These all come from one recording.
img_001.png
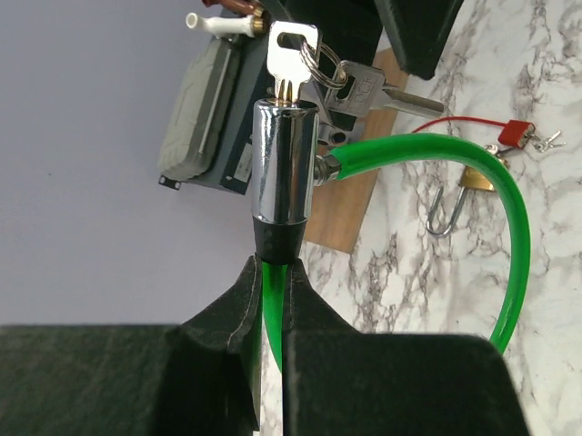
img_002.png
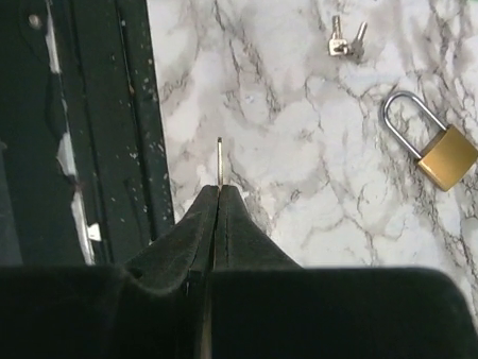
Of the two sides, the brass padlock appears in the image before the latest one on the right.
